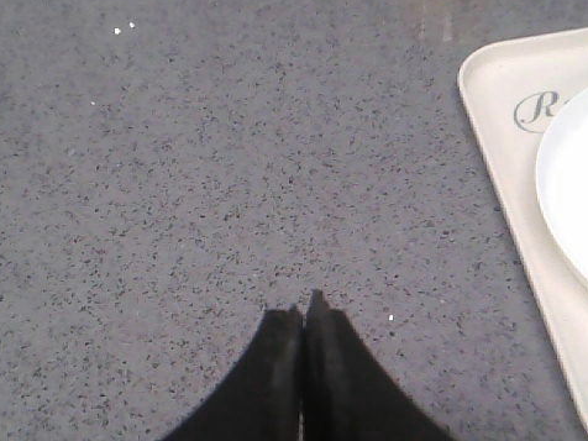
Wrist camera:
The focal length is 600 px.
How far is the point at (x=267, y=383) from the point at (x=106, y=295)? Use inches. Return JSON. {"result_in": 10.0}
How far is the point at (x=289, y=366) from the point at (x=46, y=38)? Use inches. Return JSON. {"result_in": 17.5}
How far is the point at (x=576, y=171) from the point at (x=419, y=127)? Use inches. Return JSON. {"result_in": 3.6}
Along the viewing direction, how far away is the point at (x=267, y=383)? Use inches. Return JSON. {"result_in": 3.5}
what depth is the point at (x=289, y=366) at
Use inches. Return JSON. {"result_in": 3.8}
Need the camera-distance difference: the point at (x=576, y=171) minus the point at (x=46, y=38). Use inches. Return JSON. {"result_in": -5.5}
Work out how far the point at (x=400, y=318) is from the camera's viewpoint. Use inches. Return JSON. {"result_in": 11.6}
